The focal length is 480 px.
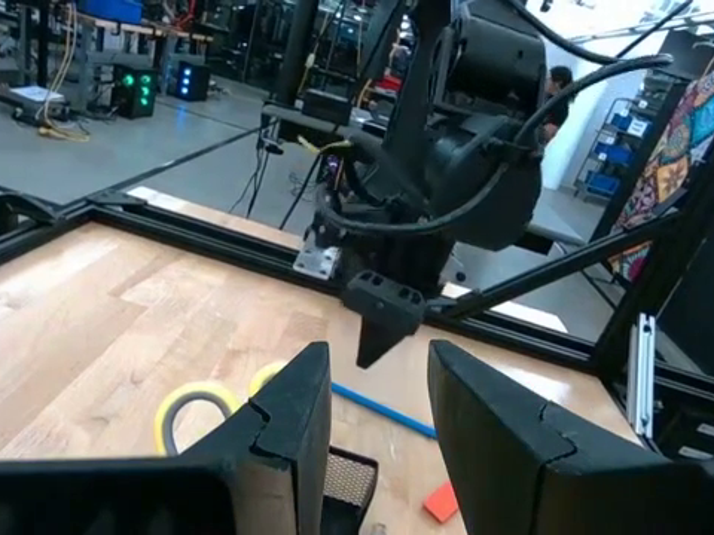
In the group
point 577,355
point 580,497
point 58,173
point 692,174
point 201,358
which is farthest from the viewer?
point 58,173

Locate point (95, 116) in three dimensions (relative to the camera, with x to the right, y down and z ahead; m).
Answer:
(-2.358, -1.363, 4.225)

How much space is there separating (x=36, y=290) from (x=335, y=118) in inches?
30.49

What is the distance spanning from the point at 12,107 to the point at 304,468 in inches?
188.87

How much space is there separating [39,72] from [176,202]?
4.194 meters

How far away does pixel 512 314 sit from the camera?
0.780m

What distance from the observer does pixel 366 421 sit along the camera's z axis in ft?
1.466

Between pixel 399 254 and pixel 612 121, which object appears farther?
pixel 612 121

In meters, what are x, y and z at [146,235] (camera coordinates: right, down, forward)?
(-0.286, -0.043, 0.641)

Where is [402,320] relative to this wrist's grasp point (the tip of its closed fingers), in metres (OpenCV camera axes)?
(0.025, 0.016, 0.217)

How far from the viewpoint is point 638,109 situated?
4.820 meters

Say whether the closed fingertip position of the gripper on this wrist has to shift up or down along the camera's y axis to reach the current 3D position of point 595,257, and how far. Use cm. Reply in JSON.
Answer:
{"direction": "up", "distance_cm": 3.2}

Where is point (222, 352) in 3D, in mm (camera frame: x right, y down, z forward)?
(-134, 85, 473)

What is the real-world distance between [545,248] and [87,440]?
1.032 meters

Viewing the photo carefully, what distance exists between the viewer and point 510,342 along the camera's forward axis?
665mm

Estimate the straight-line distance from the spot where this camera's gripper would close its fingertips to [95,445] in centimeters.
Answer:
31.4

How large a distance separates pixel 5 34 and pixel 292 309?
4860mm

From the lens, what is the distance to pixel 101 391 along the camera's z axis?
0.379m

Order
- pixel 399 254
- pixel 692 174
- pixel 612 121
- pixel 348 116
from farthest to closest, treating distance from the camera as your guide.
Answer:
pixel 612 121
pixel 348 116
pixel 692 174
pixel 399 254

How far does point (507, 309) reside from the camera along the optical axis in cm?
79.5

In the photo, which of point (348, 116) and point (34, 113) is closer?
point (348, 116)

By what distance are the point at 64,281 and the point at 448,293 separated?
0.536 m

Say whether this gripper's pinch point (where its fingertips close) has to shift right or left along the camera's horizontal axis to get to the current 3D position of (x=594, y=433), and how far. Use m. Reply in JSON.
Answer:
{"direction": "right", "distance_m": 0.027}

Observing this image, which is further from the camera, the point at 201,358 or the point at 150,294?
the point at 150,294

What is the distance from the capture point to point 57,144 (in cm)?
333.5

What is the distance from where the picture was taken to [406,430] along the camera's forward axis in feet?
1.486

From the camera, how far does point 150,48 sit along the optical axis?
4859mm
